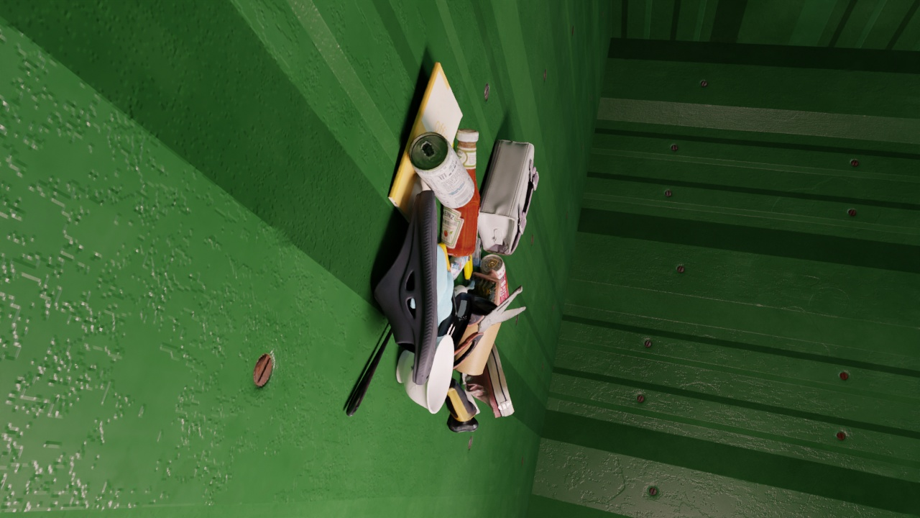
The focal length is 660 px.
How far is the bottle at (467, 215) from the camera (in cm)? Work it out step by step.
Edge pixels: (468, 128), (457, 257)
True size across the view ≈ 20.9 cm
Size in pixels = sqrt((468 - 457)^2 + (257 - 128)^2) = 129 px
Distance from the camera = focal length * true size / size in pixels = 660 * 20.9 / 129 = 106.9 cm
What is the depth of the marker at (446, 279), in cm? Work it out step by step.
Edge pixels: (441, 245), (440, 323)
True size across the view ≈ 12.8 cm
Size in pixels = sqrt((441 - 440)^2 + (323 - 245)^2) = 78 px
Distance from the camera = focal length * true size / size in pixels = 660 * 12.8 / 78 = 108.3 cm
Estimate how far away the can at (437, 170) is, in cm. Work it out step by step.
Edge pixels: (417, 136), (465, 205)
True size across the view ≈ 11.6 cm
Size in pixels = sqrt((465 - 417)^2 + (205 - 136)^2) = 84 px
Distance from the camera = focal length * true size / size in pixels = 660 * 11.6 / 84 = 91.1 cm
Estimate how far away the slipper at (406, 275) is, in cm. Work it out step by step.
Edge pixels: (418, 193), (421, 384)
True size across the view ≈ 25.3 cm
Size in pixels = sqrt((421 - 418)^2 + (384 - 193)^2) = 191 px
Distance from the camera = focal length * true size / size in pixels = 660 * 25.3 / 191 = 87.4 cm
